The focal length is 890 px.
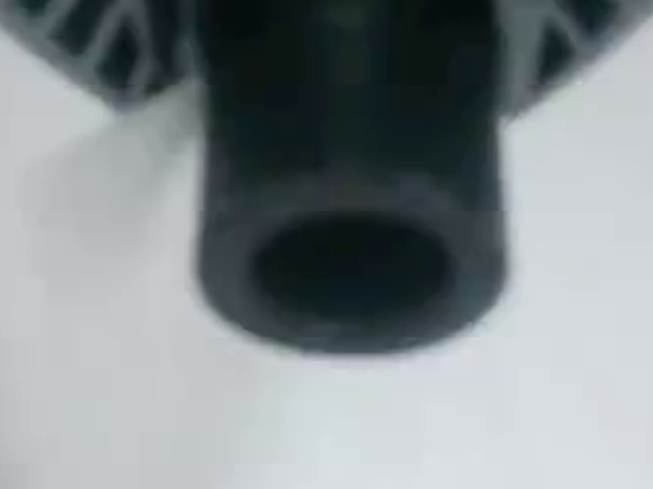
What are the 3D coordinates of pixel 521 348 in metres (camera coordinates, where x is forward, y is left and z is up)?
(0.212, -0.045, -0.024)

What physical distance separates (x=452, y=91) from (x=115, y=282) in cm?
13.8

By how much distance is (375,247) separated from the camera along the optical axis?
0.090 meters

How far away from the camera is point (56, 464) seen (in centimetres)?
22.3

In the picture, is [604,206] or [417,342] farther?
[604,206]

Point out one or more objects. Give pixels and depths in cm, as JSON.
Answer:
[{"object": "black sleeve", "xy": [350, 77], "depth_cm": 7.5}]

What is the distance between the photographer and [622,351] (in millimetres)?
213

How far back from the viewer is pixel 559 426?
8.75 inches

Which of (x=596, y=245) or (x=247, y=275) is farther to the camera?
(x=596, y=245)

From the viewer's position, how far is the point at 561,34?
0.278 ft

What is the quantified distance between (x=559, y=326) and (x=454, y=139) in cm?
14.2

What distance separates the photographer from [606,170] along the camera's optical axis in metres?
0.191

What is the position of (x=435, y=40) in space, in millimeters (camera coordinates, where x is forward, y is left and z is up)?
(79, -9, 18)

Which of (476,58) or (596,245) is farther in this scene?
(596,245)

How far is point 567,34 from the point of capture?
84 millimetres

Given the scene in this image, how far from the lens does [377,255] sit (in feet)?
0.295

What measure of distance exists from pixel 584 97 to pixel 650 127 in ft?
0.050
